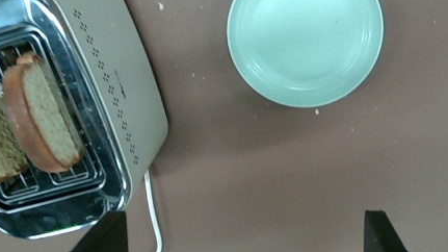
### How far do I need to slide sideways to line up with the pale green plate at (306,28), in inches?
2.1 inches to the right.

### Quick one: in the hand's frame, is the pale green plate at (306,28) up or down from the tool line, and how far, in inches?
Move the gripper 3.1 inches up.

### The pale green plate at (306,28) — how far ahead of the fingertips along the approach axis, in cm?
37.5 centimeters in the pointing direction.

